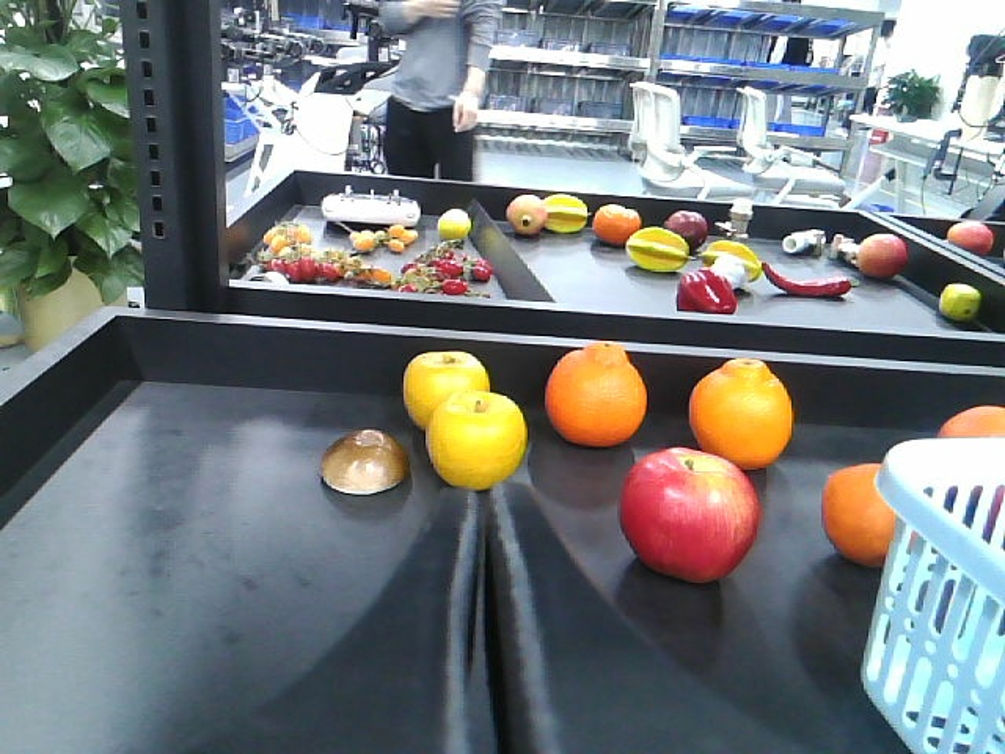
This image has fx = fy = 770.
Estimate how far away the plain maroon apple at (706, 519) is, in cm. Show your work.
Physical span ≈ 9.3 cm
Edge pixels: (622, 495), (756, 534)
Apparent span = √((756 - 622)² + (534 - 495)²) = 140 px
Depth = focal length × physical span / apparent span = 770 × 9.3 / 140 = 51.2 cm
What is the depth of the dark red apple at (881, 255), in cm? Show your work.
Physical span ≈ 7.4 cm
Edge pixels: (881, 234), (881, 277)
Apparent span = 277 - 234 = 43 px
Depth = focal length × physical span / apparent span = 770 × 7.4 / 43 = 132.5 cm
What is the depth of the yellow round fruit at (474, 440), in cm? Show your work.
Physical span ≈ 8.3 cm
Edge pixels: (426, 440), (526, 440)
Apparent span = 526 - 426 = 100 px
Depth = focal length × physical span / apparent span = 770 × 8.3 / 100 = 63.9 cm
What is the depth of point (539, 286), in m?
1.077
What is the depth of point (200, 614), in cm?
48.1
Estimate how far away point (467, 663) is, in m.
0.075
